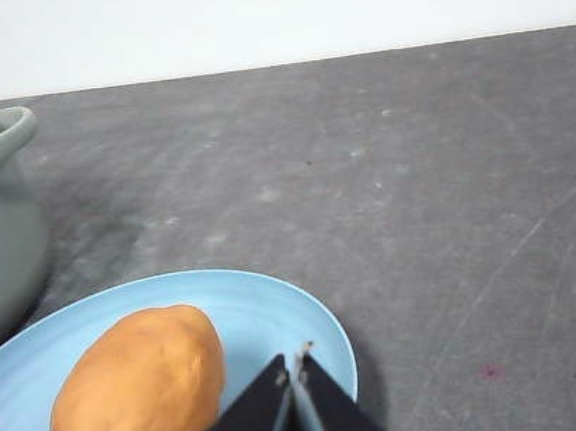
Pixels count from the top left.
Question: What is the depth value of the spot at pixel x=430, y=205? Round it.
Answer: Around 42 centimetres.

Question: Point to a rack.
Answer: This photo doesn't show any rack.

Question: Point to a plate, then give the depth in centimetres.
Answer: x=269, y=315, 34 centimetres

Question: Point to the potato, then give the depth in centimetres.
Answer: x=139, y=392, 24 centimetres

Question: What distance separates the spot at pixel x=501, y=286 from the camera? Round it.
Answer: The spot at pixel x=501, y=286 sits about 34 centimetres away.

